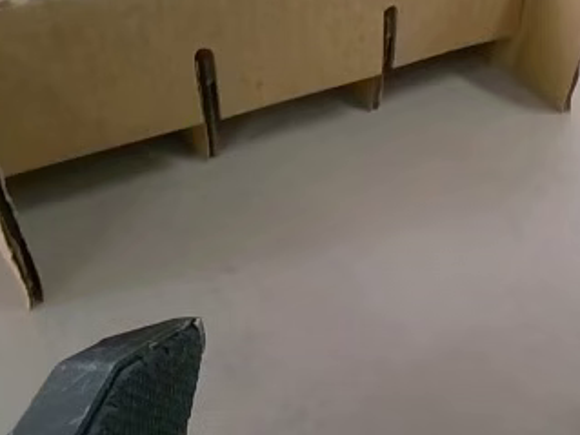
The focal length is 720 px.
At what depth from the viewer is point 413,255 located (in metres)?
0.136

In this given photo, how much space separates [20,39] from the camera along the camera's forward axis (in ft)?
0.442

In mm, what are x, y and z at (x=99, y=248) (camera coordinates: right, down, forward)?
(-36, 6, 143)

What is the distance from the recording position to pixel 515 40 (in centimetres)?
19.0

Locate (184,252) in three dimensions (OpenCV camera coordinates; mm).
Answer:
(-20, 7, 141)

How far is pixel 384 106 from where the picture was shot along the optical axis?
18.0 cm

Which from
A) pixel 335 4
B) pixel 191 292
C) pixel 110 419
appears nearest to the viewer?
pixel 110 419

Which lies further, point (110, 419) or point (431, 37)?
point (431, 37)

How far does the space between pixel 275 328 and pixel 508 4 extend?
11.1 cm

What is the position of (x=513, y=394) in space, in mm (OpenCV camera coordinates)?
(37, 29, 112)

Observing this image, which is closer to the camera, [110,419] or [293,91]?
[110,419]

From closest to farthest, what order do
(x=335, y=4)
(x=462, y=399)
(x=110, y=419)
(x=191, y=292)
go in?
(x=110, y=419)
(x=462, y=399)
(x=191, y=292)
(x=335, y=4)

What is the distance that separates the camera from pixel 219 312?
127 millimetres

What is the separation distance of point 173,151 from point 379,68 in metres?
0.052

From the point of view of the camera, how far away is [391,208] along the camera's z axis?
5.81 inches

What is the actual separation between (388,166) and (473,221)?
25 millimetres

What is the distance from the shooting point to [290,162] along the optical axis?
0.163 m

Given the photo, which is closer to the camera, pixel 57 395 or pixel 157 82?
pixel 57 395

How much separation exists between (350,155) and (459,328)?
55 mm

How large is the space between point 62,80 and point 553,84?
0.381 ft

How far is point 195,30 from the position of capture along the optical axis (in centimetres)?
14.7

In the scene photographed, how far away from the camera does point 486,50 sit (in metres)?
0.204

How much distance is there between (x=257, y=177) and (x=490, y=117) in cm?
6.1
